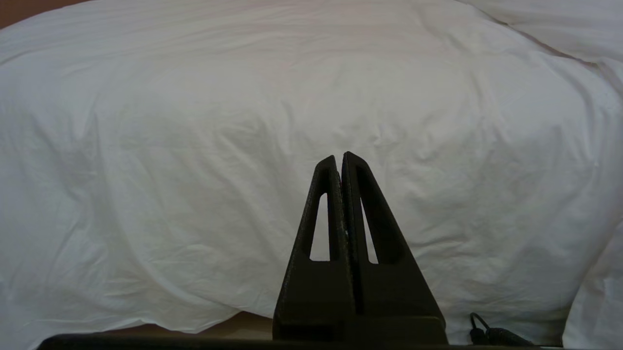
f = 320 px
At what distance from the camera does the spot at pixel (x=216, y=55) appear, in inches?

22.4 inches.

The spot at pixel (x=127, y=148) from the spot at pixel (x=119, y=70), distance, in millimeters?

156 millimeters.

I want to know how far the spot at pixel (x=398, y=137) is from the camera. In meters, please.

0.463 meters.

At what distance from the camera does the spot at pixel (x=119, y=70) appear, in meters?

0.531 meters.

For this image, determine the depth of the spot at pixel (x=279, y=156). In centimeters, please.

46.7 centimeters.

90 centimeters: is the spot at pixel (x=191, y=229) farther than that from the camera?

No.

